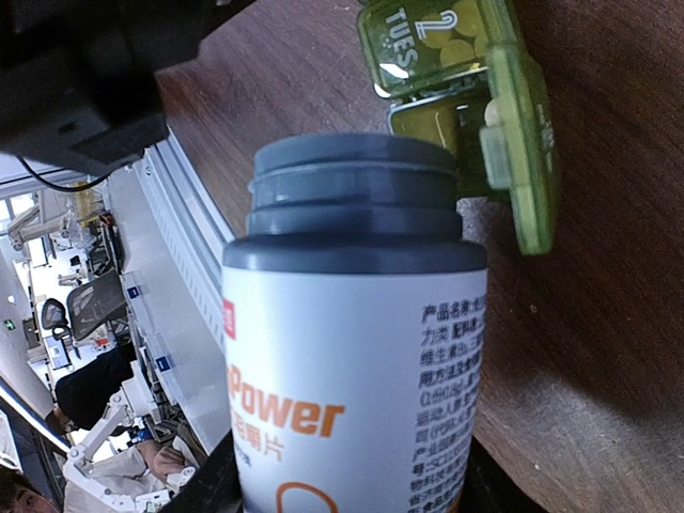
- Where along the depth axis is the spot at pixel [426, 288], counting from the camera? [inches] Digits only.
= 2.0
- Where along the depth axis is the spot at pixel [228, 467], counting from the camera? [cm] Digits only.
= 7.1
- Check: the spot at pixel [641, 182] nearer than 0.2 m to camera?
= yes
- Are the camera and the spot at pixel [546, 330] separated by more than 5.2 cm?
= yes
